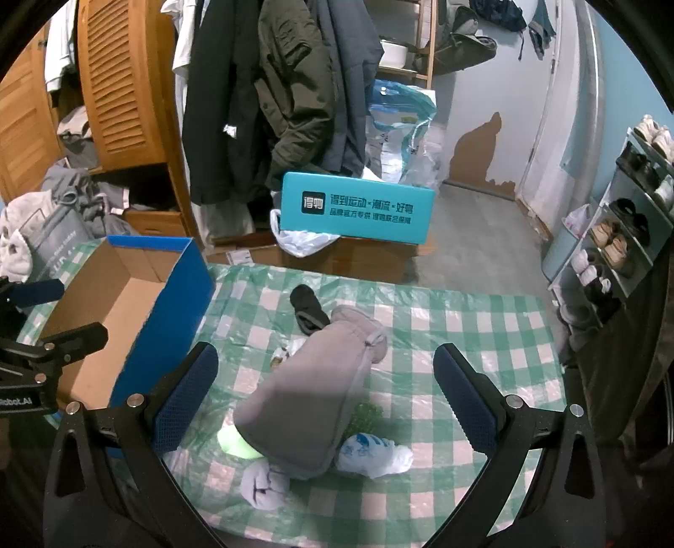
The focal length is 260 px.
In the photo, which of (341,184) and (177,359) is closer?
(177,359)

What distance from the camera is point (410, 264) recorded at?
1.002m

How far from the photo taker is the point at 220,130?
21.16 inches

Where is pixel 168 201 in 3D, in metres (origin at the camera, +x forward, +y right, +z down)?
(1.024, -0.737, -0.331)

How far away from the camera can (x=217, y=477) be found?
21.3 centimetres

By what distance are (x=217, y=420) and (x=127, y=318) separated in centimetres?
26.3

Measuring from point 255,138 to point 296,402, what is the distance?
0.578 m

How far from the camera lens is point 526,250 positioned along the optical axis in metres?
1.108

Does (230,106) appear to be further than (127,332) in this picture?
Yes

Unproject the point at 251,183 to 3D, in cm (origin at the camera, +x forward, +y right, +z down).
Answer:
(62.0, -19.2, -22.9)

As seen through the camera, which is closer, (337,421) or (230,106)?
(337,421)

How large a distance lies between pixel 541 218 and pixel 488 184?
0.448m

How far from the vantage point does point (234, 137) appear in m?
0.563

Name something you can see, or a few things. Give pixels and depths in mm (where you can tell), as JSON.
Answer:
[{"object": "wooden louvred wardrobe", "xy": [122, 80]}, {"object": "teal box", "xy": [358, 211], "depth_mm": 564}, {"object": "light green cloth", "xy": [236, 443], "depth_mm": 242}, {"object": "white-blue plastic bag", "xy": [371, 453], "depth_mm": 214}, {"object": "small grey sock", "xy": [263, 485], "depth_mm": 195}, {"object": "black sock", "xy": [308, 310], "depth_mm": 344}]

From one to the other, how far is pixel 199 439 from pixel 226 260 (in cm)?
62.3

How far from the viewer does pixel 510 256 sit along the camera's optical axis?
106.6 cm

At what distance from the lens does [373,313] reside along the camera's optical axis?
0.393 m

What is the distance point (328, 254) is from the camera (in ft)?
2.157
